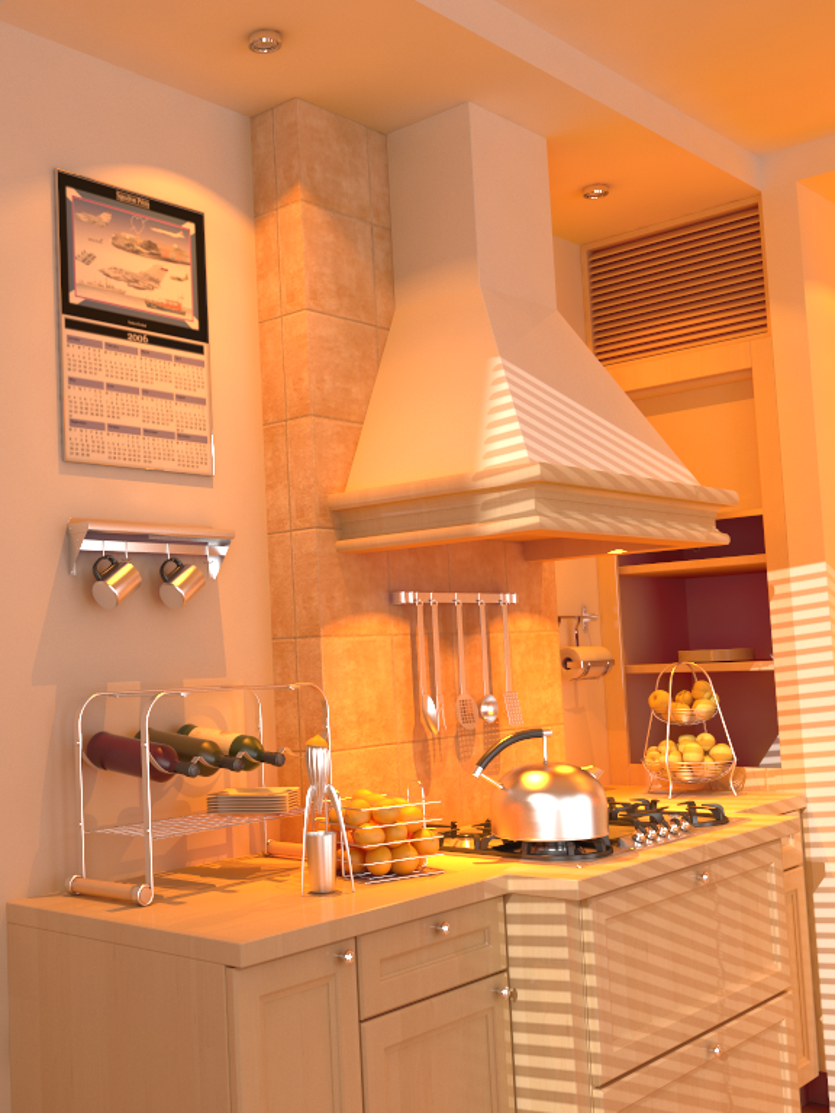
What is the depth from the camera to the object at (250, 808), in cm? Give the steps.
Opposite edges: (207, 806), (297, 806)
True size across the line of sight ≈ 18.4 cm
Size in the image = 297 − 207 = 90 px
Focal length ≈ 1290 px
Depth = focal length × true size / size in the image = 1290 × 18.4 / 90 = 263.7 cm
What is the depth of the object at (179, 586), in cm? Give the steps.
Opposite edges: (173, 557), (173, 609)
True size across the line of sight ≈ 11.0 cm
Size in the image = 609 − 557 = 52 px
Depth = focal length × true size / size in the image = 1290 × 11.0 / 52 = 272.9 cm
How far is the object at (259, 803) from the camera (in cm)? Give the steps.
Opposite edges: (207, 804), (298, 803)
True size across the line of sight ≈ 18.9 cm
Size in the image = √((298 − 207)² + (804 − 803)²) = 91 px
Depth = focal length × true size / size in the image = 1290 × 18.9 / 91 = 267.9 cm
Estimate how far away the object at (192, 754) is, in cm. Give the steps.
Opposite edges: (148, 738), (246, 763)
True size across the line of sight ≈ 20.0 cm
Size in the image = √((246 − 148)² + (763 − 738)²) = 101 px
Depth = focal length × true size / size in the image = 1290 × 20.0 / 101 = 255.4 cm
